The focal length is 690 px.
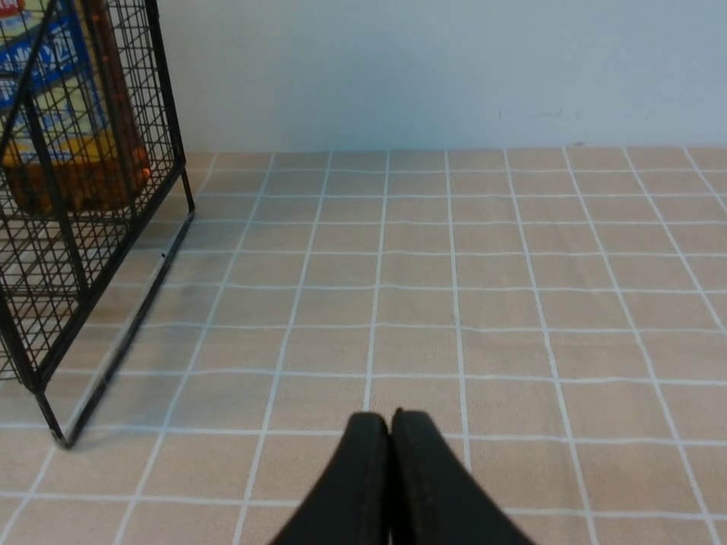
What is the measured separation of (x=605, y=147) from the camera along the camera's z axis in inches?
24.08

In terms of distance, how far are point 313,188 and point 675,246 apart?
27.8 cm

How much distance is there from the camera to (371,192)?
0.559 metres

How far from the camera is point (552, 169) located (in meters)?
0.580

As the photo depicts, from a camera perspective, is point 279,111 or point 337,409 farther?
point 279,111

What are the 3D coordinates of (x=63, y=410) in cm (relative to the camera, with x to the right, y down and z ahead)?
(-15.5, 7.2, 35.8)

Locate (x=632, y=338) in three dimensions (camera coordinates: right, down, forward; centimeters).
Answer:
(15.4, 3.8, 39.2)

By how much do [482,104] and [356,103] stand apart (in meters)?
0.108

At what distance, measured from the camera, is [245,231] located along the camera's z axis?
0.514 meters

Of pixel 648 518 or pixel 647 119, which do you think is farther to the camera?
pixel 647 119

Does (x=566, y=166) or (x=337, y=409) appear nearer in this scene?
(x=337, y=409)

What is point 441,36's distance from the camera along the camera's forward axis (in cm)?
55.5

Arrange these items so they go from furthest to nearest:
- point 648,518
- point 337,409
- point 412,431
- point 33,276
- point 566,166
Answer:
point 566,166 > point 33,276 > point 337,409 > point 648,518 > point 412,431

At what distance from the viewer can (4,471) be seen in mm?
327

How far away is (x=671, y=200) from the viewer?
0.530 metres

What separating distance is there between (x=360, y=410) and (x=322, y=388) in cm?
2.7

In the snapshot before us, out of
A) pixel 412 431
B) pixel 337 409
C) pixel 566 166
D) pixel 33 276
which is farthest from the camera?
pixel 566 166

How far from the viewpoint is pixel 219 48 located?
56.4cm

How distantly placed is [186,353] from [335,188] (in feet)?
0.724

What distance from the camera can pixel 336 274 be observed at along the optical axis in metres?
0.462

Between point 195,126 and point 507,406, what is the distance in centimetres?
38.8

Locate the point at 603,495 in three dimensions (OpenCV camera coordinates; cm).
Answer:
(10.6, 9.8, 30.1)

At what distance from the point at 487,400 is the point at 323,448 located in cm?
8.9
